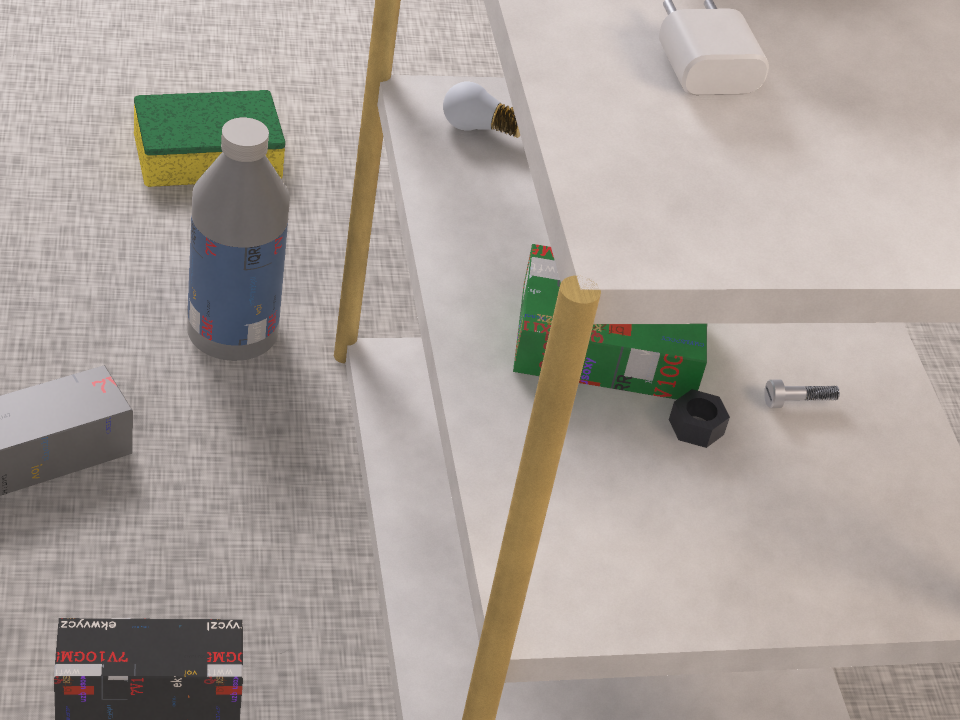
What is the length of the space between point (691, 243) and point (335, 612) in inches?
20.16

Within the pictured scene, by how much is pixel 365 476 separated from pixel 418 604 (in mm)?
113

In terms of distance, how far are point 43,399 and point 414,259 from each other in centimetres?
30.1

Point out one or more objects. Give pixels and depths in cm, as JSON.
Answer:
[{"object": "charger", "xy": [712, 50], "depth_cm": 76.3}, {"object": "nut", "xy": [703, 410], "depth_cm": 95.7}]

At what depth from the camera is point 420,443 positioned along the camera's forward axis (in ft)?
4.040

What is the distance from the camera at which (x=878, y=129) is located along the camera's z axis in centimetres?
77.5

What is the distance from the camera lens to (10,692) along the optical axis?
106.8 cm

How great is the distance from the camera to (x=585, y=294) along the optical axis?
0.673m

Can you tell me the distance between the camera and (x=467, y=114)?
1091 millimetres

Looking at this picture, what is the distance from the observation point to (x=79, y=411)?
3.858 ft

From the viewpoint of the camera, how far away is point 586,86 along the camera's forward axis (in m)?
0.768

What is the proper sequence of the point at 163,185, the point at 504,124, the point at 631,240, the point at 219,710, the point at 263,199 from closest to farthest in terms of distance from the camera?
the point at 631,240, the point at 219,710, the point at 504,124, the point at 263,199, the point at 163,185

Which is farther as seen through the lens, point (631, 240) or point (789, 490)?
point (789, 490)

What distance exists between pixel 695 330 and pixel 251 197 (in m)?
0.364

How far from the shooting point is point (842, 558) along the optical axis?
904mm

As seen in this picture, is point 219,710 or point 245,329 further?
point 245,329

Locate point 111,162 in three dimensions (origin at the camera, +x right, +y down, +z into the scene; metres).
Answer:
(-0.284, -0.152, 1.424)

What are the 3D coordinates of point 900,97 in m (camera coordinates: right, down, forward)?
(0.181, -0.113, 0.794)
